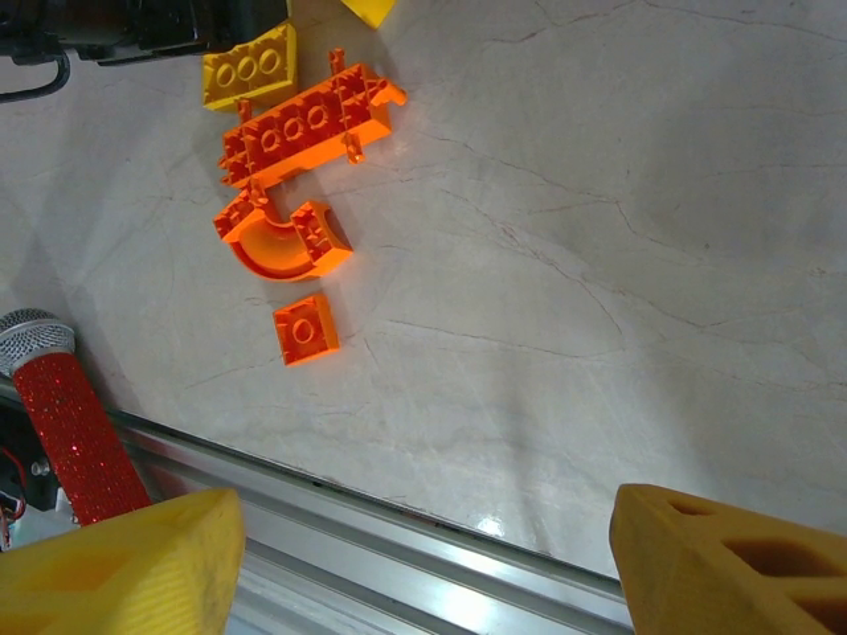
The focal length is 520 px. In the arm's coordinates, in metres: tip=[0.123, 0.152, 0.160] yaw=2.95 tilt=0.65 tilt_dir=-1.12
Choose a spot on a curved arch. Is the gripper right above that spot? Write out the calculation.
Curved arch: at (281, 241)
Spot straight below the gripper: (568, 412)
Gap right in the image ≈ -0.155 m
Gap up in the image ≈ 0.090 m
Image right, in the arm's axes = (cos(yaw), sin(yaw)) = (cos(2.95), sin(2.95)) = (-0.982, 0.190)
Image up, in the arm's axes = (-sin(yaw), cos(yaw)) = (-0.190, -0.982)
Move = gap right · image right + gap up · image up = -0.155 · (-0.982, 0.190) + 0.090 · (-0.190, -0.982) = (0.135, -0.118) m
New position = tip + move = (0.123, 0.152) + (0.135, -0.118) = (0.258, 0.034) m
Length of the move = √(0.135² + (-0.118)²) = 0.179 m
Lined up (within 0.02 m)? 0.179 ≥ 0.02, so no
